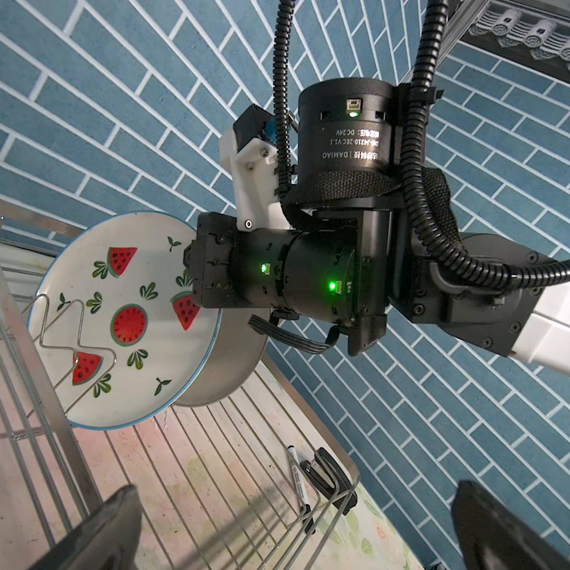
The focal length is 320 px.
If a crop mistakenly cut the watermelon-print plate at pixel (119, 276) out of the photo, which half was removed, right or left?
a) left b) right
a

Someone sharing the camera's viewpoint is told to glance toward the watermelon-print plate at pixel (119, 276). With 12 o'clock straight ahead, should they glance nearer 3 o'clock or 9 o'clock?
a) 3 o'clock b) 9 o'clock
b

